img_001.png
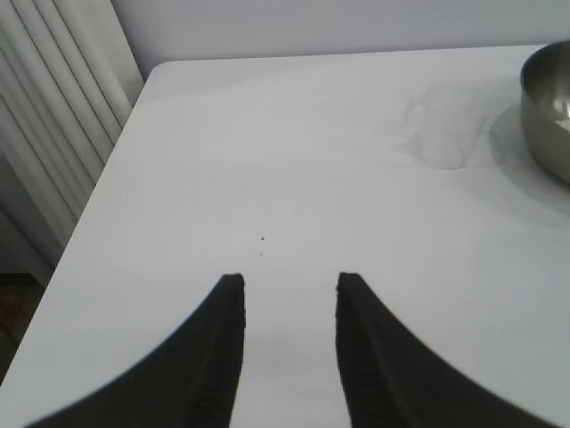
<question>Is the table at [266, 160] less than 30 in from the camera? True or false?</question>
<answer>True</answer>
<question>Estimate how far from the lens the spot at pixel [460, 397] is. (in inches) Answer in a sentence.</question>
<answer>The photo places the spot at pixel [460, 397] at a depth of 2.7 in.</answer>
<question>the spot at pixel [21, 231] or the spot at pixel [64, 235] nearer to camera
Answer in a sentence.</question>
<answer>The spot at pixel [21, 231] and the spot at pixel [64, 235] differ in depth, and the closer of them is the spot at pixel [64, 235].</answer>
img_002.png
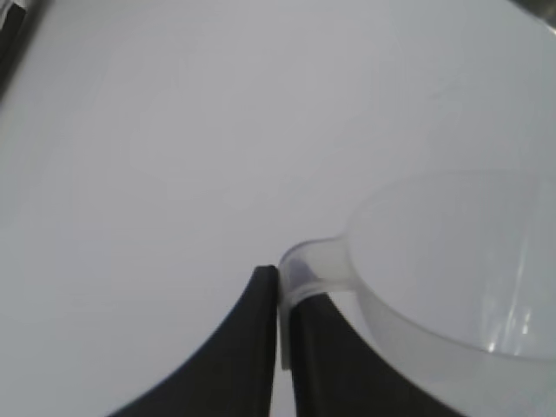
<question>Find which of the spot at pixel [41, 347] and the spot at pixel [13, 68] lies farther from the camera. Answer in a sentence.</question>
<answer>Of the spot at pixel [41, 347] and the spot at pixel [13, 68], the camera is farther from the spot at pixel [13, 68].</answer>
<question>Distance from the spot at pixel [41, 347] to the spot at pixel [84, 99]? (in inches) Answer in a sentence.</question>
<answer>Taking depth into account, the spot at pixel [84, 99] and the spot at pixel [41, 347] are 8.6 in apart.</answer>
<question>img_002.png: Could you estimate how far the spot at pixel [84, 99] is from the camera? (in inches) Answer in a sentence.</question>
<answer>The spot at pixel [84, 99] is at a depth of 16.3 in.</answer>
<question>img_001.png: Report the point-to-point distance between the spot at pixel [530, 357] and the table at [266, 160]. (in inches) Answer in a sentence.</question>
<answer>The table at [266, 160] lies at a distance from the spot at pixel [530, 357] of about 12.8 in.</answer>
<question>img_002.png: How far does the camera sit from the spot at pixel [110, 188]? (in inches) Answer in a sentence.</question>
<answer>Measured from the camera, the spot at pixel [110, 188] is 15.4 in away.</answer>
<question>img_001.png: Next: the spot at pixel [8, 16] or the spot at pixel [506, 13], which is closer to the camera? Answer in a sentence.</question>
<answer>The spot at pixel [8, 16] and the spot at pixel [506, 13] differ in depth, and the closer of them is the spot at pixel [8, 16].</answer>
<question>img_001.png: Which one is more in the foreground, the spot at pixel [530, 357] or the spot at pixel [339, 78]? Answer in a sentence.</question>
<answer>Comparing how far the spot at pixel [530, 357] and the spot at pixel [339, 78] are from the camera, the nearer is the spot at pixel [530, 357].</answer>
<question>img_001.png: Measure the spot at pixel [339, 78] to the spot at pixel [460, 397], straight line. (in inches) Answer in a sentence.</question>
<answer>The segment joining the spot at pixel [339, 78] and the spot at pixel [460, 397] has a length of 24.2 in.</answer>
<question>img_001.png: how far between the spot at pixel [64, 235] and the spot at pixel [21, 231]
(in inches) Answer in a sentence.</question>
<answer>The real-world distance between the spot at pixel [64, 235] and the spot at pixel [21, 231] is approximately 7.7 in.</answer>
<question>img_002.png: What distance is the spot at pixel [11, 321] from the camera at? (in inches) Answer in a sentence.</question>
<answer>The z-distance from the camera to the spot at pixel [11, 321] is 15.5 in.</answer>
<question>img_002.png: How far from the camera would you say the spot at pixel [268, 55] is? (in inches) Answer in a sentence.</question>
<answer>The z-distance from the camera to the spot at pixel [268, 55] is 14.6 in.</answer>
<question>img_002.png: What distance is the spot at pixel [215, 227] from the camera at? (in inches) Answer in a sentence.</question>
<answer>The depth at the spot at pixel [215, 227] is 13.9 in.</answer>
